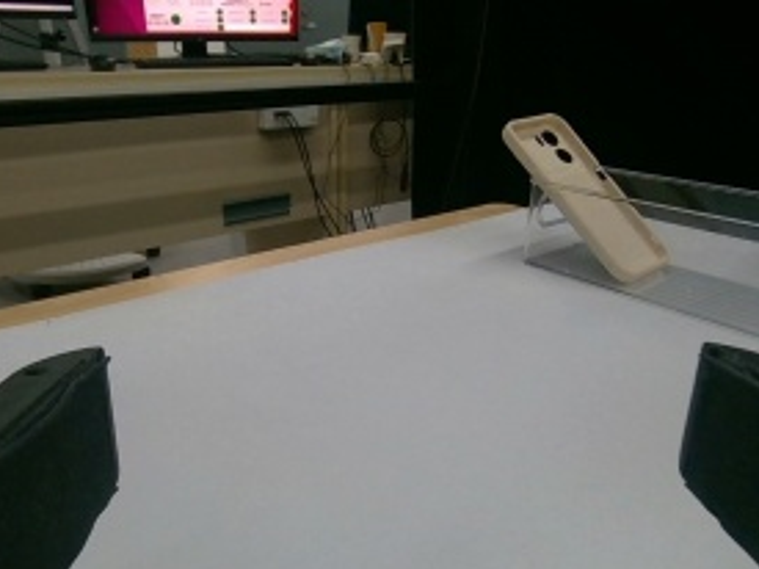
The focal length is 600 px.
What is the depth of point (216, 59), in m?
1.765
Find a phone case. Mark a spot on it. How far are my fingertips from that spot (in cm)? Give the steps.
Where the fingertips would meet: at (386, 371), depth: about 11.4 cm
Phone case: at (542, 142), depth: about 53.1 cm
Ahead = object depth - fingertip depth = 53.1 - 11.4 = 41.7 cm
Right of the fingertips: about 17.4 cm
Down from the fingertips: about -17.6 cm
Distance = sqrt(ahead^2 + right^2 + down^2) = sqrt(41.7^2 + 17.4^2 + (-17.6)^2) = 48.5 cm
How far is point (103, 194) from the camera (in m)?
1.431
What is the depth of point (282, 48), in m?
1.882
